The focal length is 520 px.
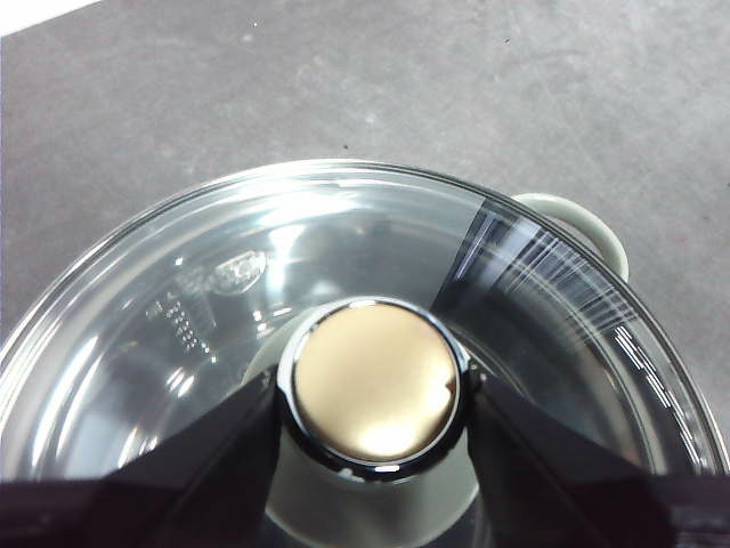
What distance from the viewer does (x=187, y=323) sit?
211mm

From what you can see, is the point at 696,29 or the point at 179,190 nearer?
the point at 179,190

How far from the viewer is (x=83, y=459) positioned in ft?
0.59

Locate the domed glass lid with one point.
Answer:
[229,297]

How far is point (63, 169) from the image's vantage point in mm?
382

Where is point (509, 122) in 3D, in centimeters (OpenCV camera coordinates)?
(12.0, -13.4, 45.8)

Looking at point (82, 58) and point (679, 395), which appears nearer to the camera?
point (679, 395)

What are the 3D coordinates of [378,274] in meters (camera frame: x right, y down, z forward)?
(0.002, 0.000, 0.235)

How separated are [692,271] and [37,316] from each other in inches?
16.35

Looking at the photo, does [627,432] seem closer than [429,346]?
No

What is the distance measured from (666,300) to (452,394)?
328mm

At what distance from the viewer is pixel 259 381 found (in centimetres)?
11.6

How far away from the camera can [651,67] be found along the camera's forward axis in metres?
0.52

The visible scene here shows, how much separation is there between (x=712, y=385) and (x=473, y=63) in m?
0.34

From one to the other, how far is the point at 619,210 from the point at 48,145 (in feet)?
1.46

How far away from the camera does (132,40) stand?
0.46m

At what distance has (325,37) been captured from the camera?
0.49 meters

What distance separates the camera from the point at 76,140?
397 mm
